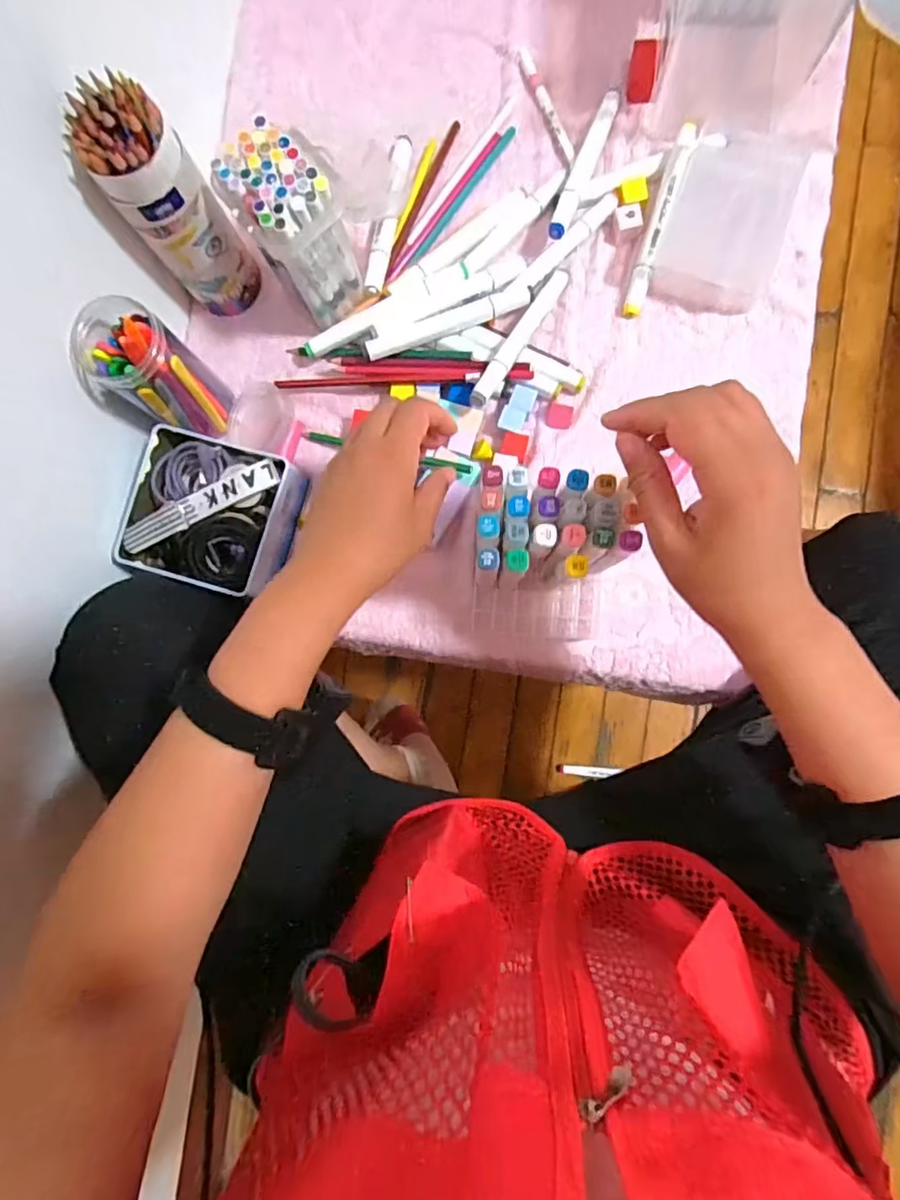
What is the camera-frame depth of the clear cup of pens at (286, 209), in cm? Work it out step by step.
Edges: (236, 135), (361, 298)
Real size across the view ≈ 16.2 cm
Apparent size = sqrt((361 - 236)^2 + (298 - 135)^2) = 205 px
Focal length ≈ 580 px
Depth = focal length * real size / apparent size = 580 * 16.2 / 205 = 45.8 cm
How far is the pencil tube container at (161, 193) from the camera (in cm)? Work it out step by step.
Edges: (75, 79), (254, 303)
Real size across the view ≈ 22.5 cm
Apparent size = sqrt((254 - 75)^2 + (303 - 79)^2) = 287 px
Depth = focal length * real size / apparent size = 580 * 22.5 / 287 = 45.5 cm
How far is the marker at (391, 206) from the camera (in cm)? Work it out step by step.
Edges: (406, 136), (370, 297)
Real size across the view ≈ 14.6 cm
Apparent size = sqrt((406 - 370)^2 + (297 - 136)^2) = 165 px
Depth = focal length * real size / apparent size = 580 * 14.6 / 165 = 51.3 cm
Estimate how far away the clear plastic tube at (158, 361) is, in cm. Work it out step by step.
Edges: (69, 349), (234, 399)
Real size across the view ≈ 13.7 cm
Apparent size = sqrt((234 - 69)^2 + (399 - 349)^2) = 172 px
Depth = focal length * real size / apparent size = 580 * 13.7 / 172 = 46.2 cm
